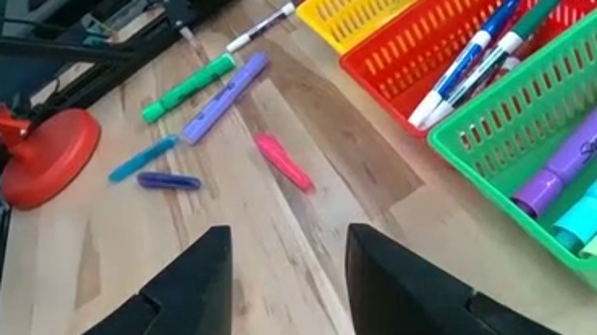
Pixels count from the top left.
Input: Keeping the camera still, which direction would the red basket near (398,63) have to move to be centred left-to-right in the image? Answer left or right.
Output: left
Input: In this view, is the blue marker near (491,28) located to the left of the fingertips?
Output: no
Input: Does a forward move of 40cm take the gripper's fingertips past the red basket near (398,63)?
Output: yes
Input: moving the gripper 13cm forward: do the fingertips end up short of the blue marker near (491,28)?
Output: yes
